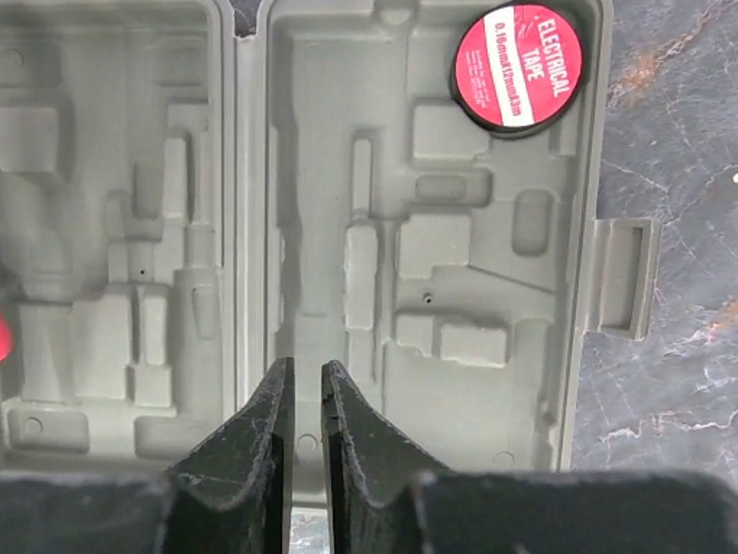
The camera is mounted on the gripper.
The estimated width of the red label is 4 cm.
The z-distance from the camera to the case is 21 cm.
